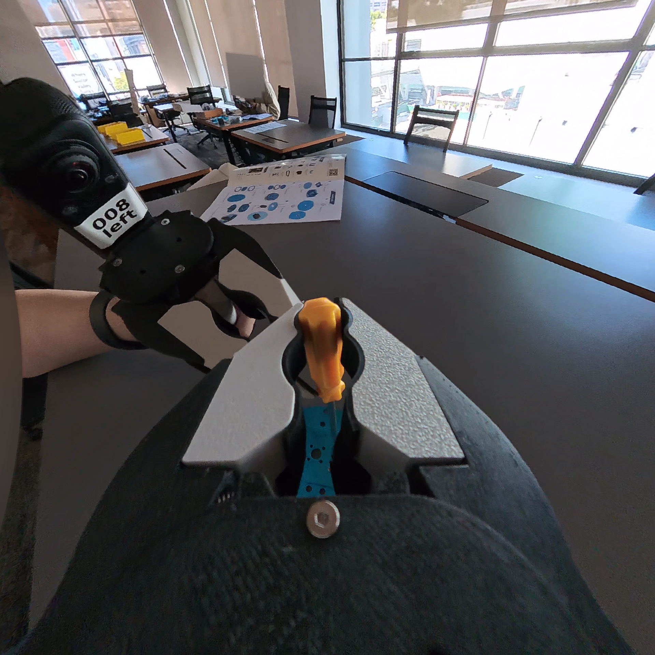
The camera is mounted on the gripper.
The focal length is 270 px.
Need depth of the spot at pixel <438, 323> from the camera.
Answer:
0.31m
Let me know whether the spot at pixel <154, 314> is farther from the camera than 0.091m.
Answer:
Yes
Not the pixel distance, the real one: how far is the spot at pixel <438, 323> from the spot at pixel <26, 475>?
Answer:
2.08m
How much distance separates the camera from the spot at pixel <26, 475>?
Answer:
1.37m
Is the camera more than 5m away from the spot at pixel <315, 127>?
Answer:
No
